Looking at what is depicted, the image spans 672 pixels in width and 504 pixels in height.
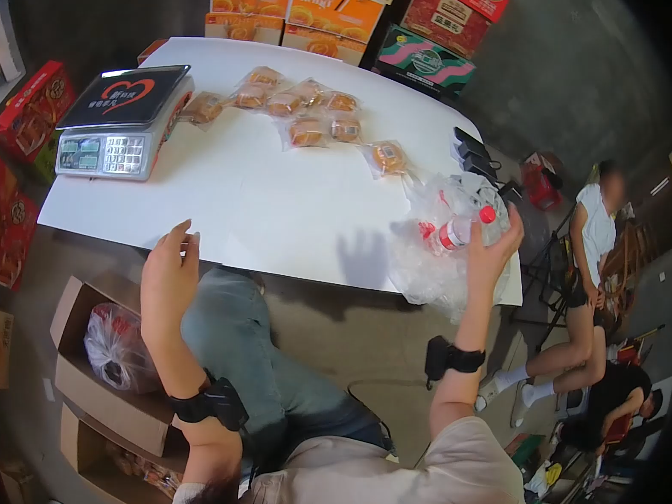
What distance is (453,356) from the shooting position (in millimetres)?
352

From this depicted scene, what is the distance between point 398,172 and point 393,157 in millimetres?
59

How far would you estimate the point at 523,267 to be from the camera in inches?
48.25

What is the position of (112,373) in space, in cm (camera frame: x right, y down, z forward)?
(-61.8, 35.7, 47.7)

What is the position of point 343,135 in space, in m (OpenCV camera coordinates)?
(0.023, -0.296, 0.623)

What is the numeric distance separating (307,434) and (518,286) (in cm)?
74.3

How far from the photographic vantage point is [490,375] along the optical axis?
1045mm

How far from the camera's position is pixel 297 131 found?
1.849 ft

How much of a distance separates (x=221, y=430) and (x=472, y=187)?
79.1cm

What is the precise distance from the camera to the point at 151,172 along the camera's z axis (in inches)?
18.01

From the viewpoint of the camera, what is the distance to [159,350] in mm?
218

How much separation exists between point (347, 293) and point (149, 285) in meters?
0.81

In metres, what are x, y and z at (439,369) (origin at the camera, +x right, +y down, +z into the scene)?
(0.167, 0.184, 0.363)

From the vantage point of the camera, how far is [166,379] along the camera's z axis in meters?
0.22

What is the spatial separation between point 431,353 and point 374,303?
641 mm

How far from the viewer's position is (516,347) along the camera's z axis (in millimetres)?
1208

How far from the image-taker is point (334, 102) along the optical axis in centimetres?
64.7

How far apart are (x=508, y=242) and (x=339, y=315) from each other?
0.71 meters
